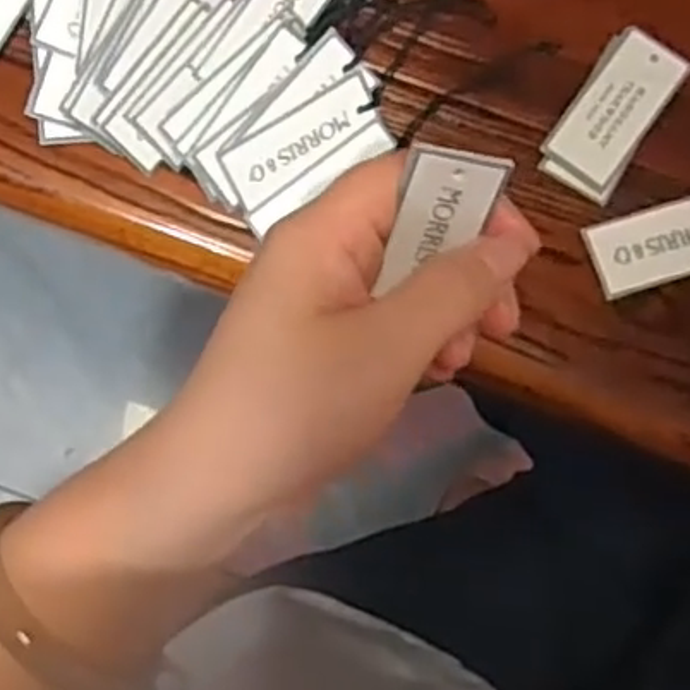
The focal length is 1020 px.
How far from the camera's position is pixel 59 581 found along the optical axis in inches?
10.90

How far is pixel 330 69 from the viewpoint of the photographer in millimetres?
342

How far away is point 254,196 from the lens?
34.2 cm

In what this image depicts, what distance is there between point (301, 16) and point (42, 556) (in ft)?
0.656

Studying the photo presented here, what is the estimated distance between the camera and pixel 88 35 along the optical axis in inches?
13.21

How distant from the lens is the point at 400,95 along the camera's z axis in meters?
0.361

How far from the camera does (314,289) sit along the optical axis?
10.59 inches

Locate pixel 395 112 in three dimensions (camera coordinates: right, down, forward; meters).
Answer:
(0.017, -0.082, 0.358)

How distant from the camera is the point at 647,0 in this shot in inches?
14.90

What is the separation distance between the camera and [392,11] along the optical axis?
36.4 cm

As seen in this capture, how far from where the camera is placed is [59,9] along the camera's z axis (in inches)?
13.38

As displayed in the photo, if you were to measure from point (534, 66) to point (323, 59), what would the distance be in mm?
78

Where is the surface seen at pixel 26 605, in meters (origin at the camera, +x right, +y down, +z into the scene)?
(-0.089, 0.072, 0.280)

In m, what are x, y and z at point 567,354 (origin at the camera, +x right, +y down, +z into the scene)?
(0.072, 0.002, 0.359)
